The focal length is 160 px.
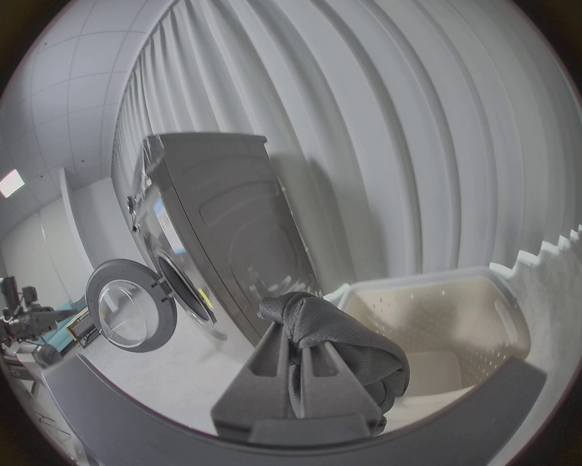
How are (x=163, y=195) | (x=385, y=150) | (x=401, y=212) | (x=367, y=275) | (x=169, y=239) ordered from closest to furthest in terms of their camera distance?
(x=163, y=195) < (x=169, y=239) < (x=385, y=150) < (x=401, y=212) < (x=367, y=275)

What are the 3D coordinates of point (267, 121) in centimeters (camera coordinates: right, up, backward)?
(-10.8, 49.1, -59.9)

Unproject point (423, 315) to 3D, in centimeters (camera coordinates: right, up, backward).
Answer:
(35.5, -22.2, -31.3)

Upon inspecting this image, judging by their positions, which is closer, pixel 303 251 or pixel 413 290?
pixel 413 290

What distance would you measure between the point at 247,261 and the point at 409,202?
610 mm

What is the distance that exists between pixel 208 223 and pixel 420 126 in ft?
2.39

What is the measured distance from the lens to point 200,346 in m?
0.77

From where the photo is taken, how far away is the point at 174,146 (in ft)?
0.82

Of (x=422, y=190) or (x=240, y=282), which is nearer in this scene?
(x=240, y=282)

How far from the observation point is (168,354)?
72.7cm

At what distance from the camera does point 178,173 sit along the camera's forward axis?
0.847ft

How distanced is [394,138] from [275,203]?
48.6cm

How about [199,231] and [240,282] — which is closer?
[199,231]

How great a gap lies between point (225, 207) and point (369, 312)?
0.46m

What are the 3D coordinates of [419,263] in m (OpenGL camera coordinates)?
(0.593, -0.141, -0.598)

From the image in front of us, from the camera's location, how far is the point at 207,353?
70.6cm

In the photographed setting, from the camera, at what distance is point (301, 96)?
491 millimetres

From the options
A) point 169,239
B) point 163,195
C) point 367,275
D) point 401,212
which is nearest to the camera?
point 163,195

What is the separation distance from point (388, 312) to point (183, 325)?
1440mm

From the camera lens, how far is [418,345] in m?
0.36

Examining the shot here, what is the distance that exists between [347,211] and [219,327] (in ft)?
2.06

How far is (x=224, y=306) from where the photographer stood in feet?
0.99

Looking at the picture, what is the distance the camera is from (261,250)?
42.3 centimetres
